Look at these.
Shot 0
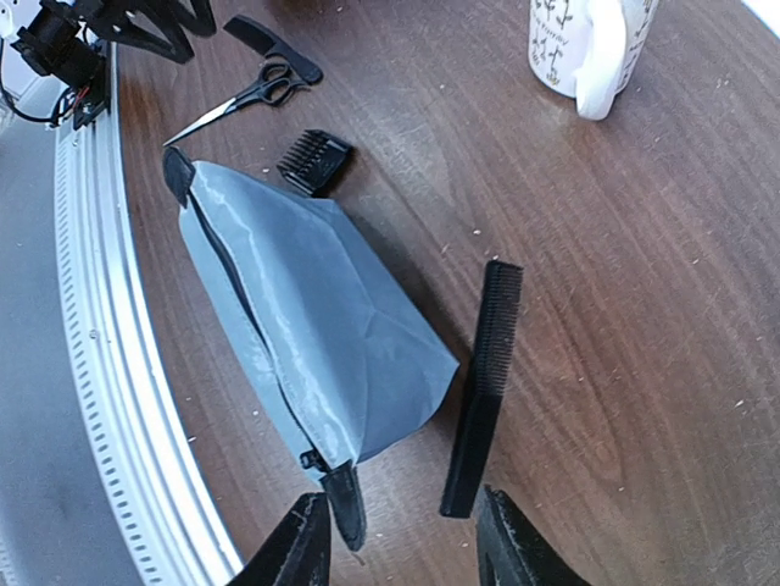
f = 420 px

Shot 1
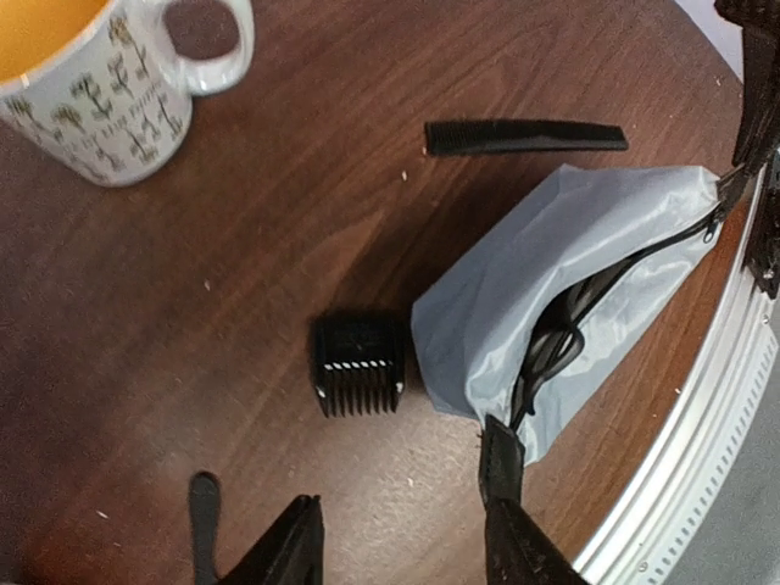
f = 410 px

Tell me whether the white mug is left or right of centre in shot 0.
right
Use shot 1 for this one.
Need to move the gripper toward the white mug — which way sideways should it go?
left
